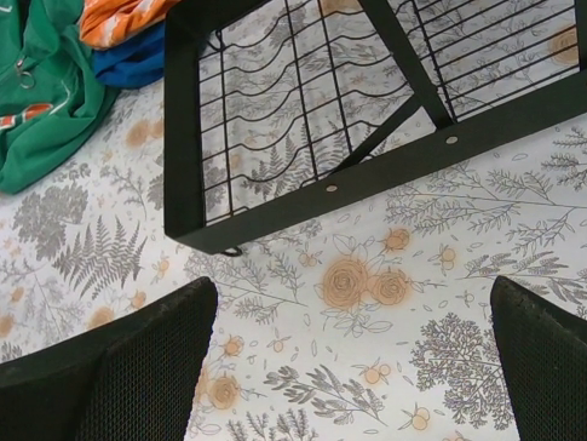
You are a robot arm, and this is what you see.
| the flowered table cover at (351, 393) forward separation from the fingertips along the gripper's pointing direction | 2.0 inches |
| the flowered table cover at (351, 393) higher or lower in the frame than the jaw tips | lower |
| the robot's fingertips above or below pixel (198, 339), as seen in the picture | above |
